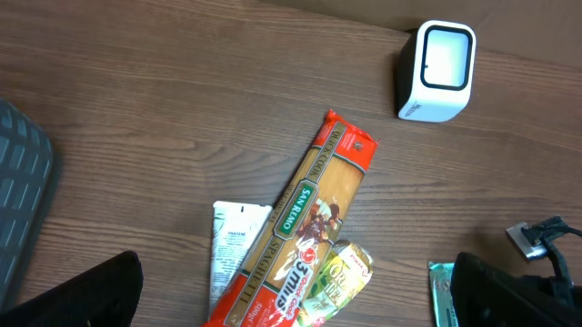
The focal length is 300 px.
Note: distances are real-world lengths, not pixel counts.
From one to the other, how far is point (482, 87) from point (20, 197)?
2.156 ft

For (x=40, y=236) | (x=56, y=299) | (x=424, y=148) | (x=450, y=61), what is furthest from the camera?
(x=424, y=148)

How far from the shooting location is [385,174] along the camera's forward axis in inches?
17.00

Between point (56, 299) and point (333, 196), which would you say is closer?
point (56, 299)

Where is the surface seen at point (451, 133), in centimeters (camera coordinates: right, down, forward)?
(25.2, -5.0, 46.7)

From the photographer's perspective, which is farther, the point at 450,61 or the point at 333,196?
the point at 450,61

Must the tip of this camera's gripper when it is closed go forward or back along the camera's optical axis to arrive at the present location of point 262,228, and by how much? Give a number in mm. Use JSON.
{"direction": "forward", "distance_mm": 274}

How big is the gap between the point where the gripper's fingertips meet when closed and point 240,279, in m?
0.239

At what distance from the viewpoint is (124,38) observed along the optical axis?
42.9 cm

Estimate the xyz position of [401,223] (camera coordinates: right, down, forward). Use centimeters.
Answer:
(15.3, 8.4, 41.6)

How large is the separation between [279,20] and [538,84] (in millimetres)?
470

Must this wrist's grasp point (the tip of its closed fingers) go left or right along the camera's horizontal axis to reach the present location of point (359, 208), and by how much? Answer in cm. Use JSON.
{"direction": "right", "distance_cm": 9.4}

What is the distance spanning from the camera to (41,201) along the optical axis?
346mm

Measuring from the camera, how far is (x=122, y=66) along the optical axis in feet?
1.368

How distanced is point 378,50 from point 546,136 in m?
0.318

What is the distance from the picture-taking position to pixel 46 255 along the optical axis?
34.4cm

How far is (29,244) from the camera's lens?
34.0cm

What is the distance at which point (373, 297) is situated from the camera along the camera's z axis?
0.384m

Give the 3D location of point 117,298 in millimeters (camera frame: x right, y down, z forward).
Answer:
(-49, 38, 82)

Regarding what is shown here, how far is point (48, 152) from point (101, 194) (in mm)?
74

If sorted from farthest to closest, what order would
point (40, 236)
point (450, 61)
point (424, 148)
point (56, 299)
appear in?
1. point (424, 148)
2. point (450, 61)
3. point (40, 236)
4. point (56, 299)

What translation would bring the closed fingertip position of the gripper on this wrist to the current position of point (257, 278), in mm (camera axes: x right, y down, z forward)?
(-35, 84, 210)

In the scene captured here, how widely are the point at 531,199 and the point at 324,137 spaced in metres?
0.348

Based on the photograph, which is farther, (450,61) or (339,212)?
(450,61)

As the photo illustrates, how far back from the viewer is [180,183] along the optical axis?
387 mm

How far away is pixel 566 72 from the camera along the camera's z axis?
536mm

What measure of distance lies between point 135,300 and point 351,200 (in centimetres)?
31.7
